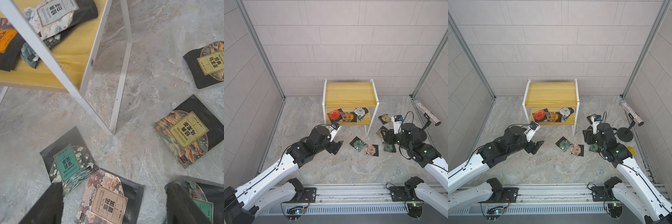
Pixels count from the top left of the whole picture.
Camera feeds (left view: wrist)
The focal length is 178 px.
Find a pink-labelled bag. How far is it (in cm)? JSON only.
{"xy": [109, 204], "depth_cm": 27.3}
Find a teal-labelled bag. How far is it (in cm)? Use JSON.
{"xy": [67, 165], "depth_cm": 31.3}
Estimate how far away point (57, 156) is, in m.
0.327
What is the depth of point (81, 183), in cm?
29.9
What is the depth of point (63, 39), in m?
0.219
